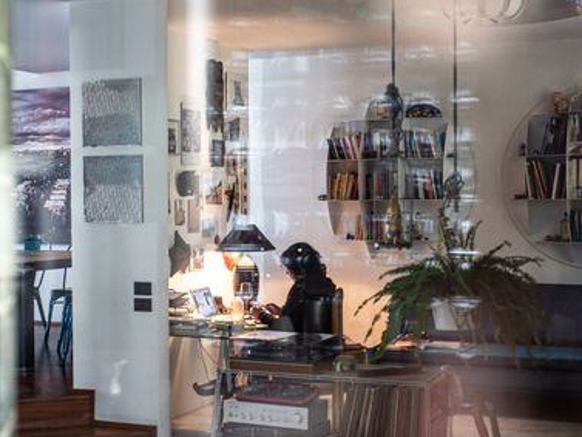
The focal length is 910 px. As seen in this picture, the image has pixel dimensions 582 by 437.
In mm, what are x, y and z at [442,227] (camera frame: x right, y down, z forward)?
(448, 28, 2709)

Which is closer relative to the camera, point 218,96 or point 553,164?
point 553,164

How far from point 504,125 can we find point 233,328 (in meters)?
1.12

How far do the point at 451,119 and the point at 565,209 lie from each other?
16.3 inches

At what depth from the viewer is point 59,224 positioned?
11.3ft

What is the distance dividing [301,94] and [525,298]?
92 cm

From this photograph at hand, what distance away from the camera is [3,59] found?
1.35 m

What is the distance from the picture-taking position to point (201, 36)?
369cm

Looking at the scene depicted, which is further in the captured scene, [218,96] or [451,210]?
[218,96]

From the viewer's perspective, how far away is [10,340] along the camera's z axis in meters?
1.37

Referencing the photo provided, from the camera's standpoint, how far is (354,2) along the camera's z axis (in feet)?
9.96

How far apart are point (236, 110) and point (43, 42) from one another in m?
0.88

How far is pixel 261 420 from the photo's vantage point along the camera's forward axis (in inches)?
119

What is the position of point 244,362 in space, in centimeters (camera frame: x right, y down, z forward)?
(-15, 48, 302)

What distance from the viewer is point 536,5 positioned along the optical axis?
270cm

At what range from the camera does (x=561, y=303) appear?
8.50 feet

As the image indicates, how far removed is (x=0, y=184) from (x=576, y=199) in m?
1.72

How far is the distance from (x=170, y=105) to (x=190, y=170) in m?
0.36

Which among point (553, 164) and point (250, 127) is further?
point (250, 127)

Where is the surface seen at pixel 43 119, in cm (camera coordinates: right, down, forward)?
(-89, -36, 324)

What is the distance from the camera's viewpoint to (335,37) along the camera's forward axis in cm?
296
